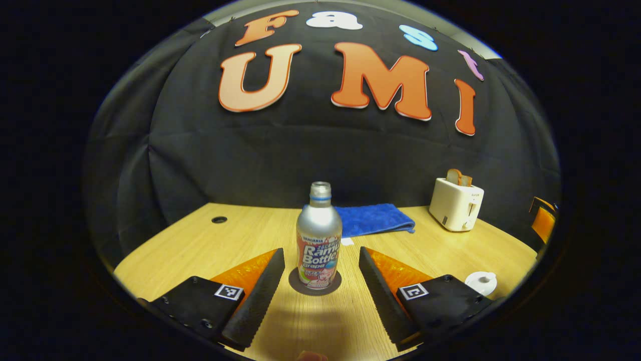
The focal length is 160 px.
Question: distance camera pixel (247, 279)
[cm]
Answer: Somewhere near 8.8 cm.

Question: the depth at pixel (407, 268)? [cm]
Answer: About 9.9 cm from the camera.

Question: For this image, determine the depth of pixel (221, 146). [cm]
Answer: 44.7 cm or so.

Question: Pixel (254, 160) closer than 100 cm to the lens? (yes/no)
Answer: Yes

Question: Does pixel (398, 170) fall at a range of less than 30 cm from the camera? (yes/no)
Answer: No

